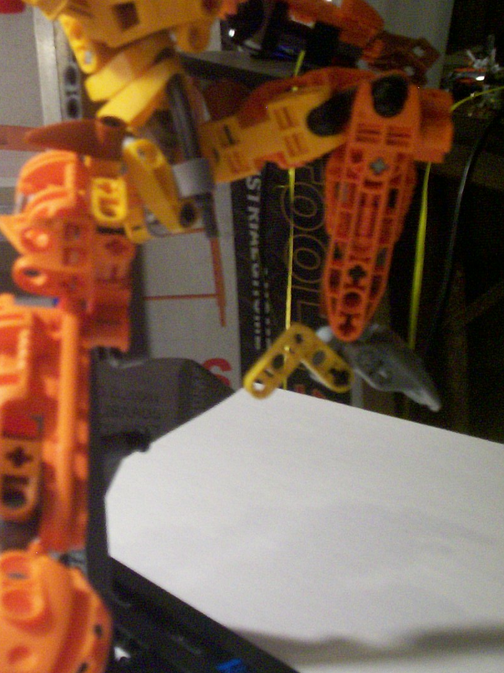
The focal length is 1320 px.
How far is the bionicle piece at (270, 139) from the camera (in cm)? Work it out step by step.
Edge pixels: (211, 162), (352, 102)
True size ≈ 4.1 cm
Size in the image = √((352 - 211)² + (162 - 102)²) = 153 px
Distance from the camera = focal length × true size / size in the image = 1320 × 4.1 / 153 = 35.4 cm
